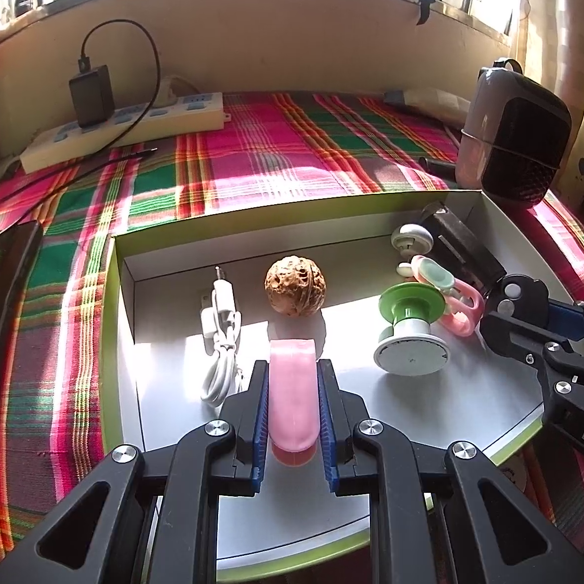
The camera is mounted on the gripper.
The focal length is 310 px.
Operator: To pick up the walnut, how wide is it across? Round it. Say it as you would aloud.
Robot: one inch
Operator: I want to know how far the walnut is from the camera. Round it. Say it as you would aloud.
Robot: five inches
